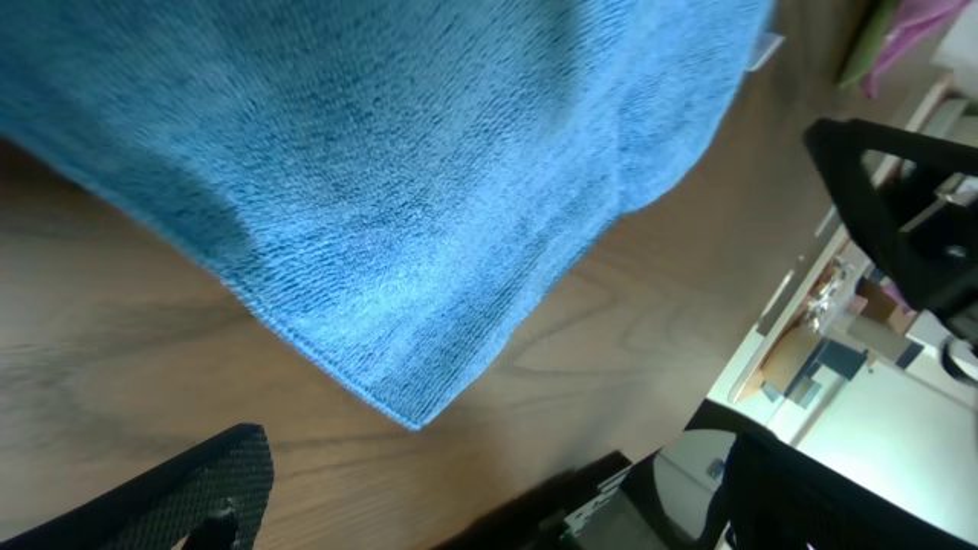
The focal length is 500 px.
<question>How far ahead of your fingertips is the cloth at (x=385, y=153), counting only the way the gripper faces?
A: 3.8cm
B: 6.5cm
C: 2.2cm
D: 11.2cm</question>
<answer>B: 6.5cm</answer>
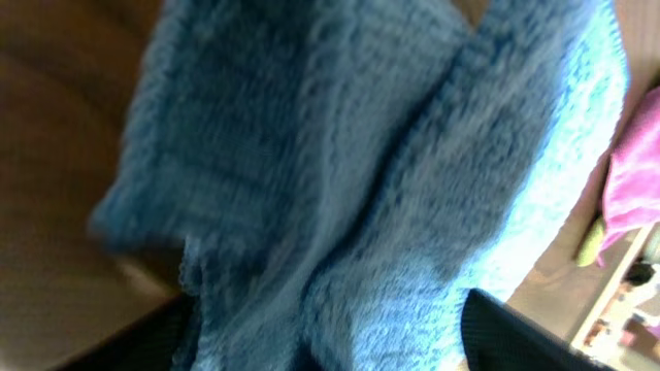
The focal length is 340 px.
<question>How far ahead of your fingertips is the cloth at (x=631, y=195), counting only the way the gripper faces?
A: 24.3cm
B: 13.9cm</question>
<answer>A: 24.3cm</answer>
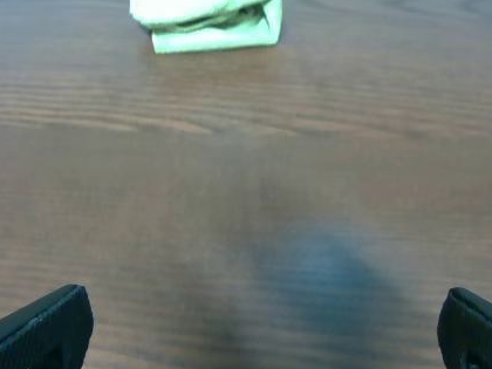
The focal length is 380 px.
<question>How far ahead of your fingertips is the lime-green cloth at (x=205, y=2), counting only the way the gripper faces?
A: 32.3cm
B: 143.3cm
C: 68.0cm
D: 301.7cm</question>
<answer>A: 32.3cm</answer>
